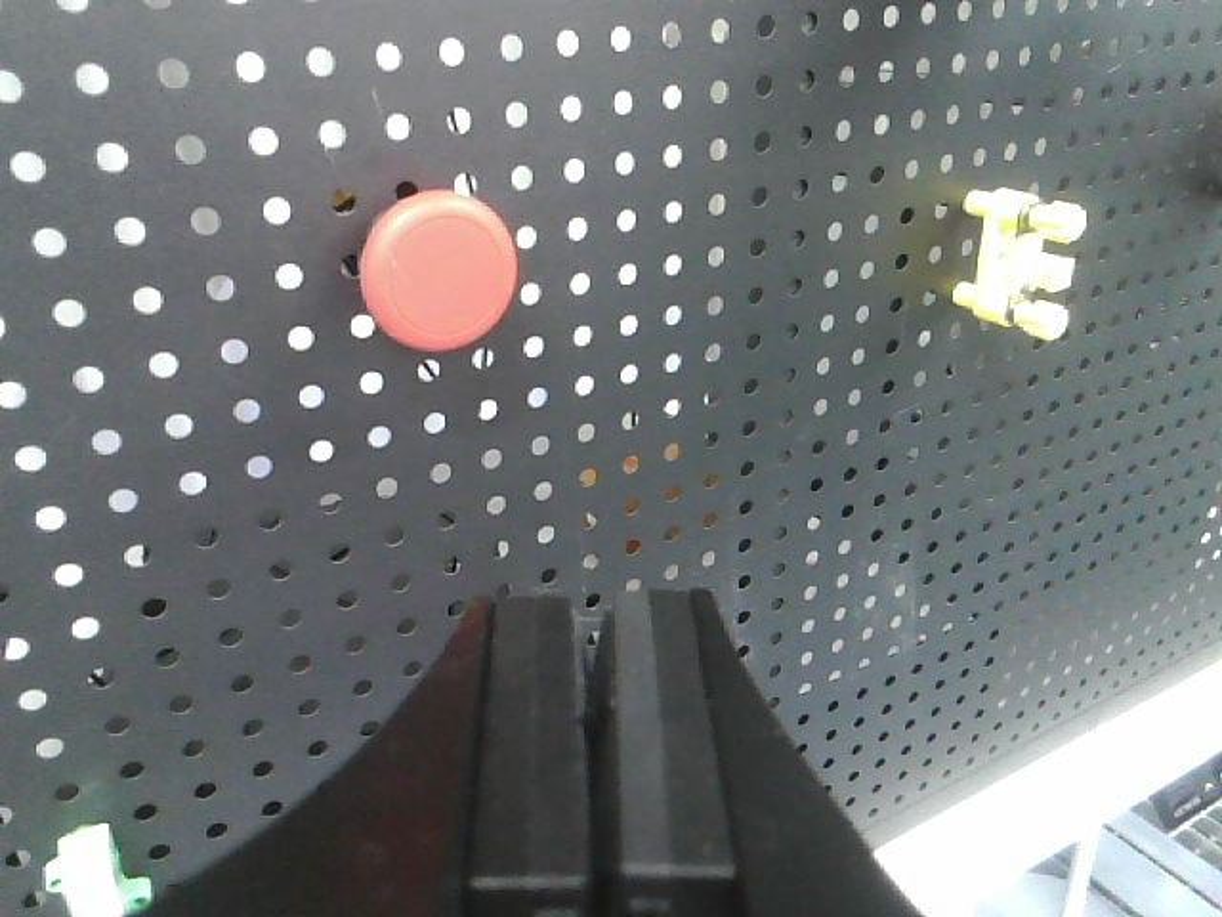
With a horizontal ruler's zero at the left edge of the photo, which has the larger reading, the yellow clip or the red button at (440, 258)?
the yellow clip
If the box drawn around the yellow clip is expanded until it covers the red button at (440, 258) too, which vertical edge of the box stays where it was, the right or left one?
right
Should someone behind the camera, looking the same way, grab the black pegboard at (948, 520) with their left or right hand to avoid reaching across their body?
right
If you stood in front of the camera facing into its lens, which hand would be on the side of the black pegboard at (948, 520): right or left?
left
